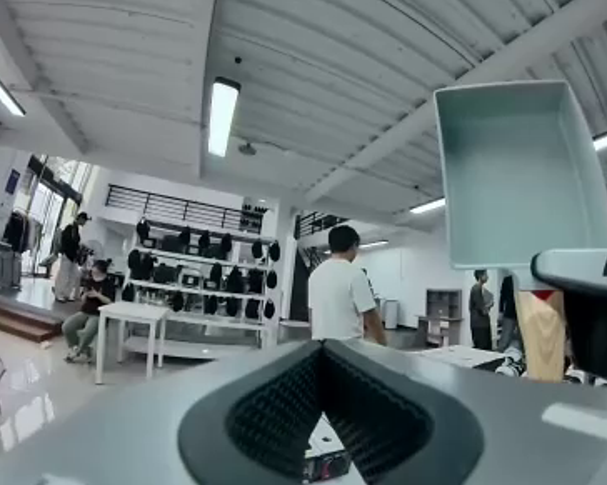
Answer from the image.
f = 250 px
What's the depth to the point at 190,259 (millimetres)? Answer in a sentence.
Along the camera's viewing axis, the point at 190,259 is 3205 millimetres out.
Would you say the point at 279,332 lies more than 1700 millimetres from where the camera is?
Yes.
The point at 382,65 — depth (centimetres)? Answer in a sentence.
The depth of the point at 382,65 is 160.4 centimetres.
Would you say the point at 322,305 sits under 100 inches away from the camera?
Yes.
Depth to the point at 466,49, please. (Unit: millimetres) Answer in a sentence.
The distance from the camera to the point at 466,49 is 1274 millimetres.
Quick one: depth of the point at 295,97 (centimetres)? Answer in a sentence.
Along the camera's viewing axis, the point at 295,97 is 208.4 centimetres out.
